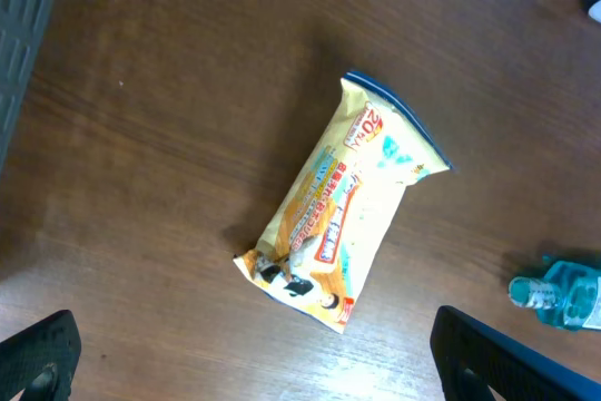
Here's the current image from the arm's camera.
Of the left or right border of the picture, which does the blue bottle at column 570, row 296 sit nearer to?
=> right
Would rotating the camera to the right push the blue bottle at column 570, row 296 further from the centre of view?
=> no
